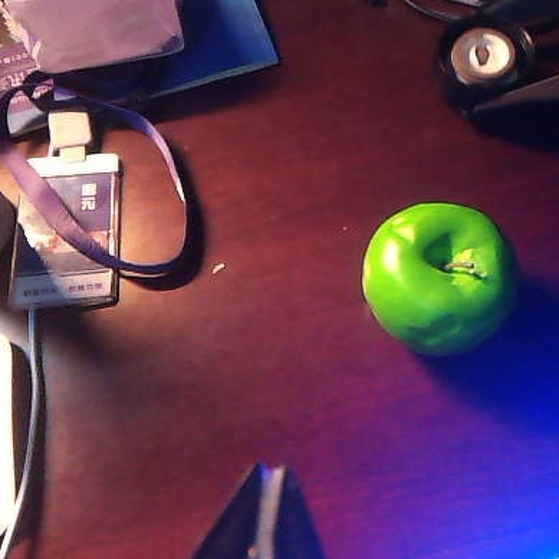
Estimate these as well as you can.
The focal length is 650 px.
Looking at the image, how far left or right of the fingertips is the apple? Right: 5.8 cm.
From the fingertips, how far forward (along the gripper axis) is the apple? Approximately 20.2 cm.
